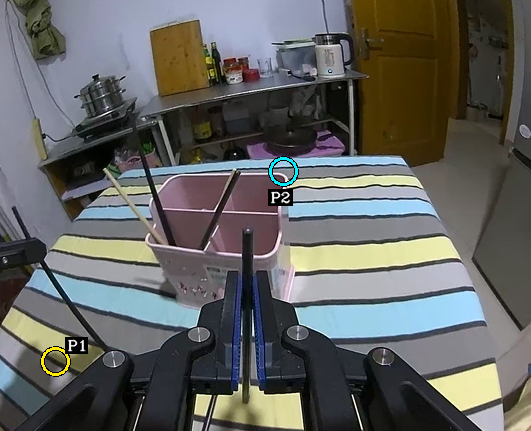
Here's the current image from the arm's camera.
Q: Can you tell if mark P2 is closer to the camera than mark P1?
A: no
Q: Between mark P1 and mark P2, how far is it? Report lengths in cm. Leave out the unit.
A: 55.8
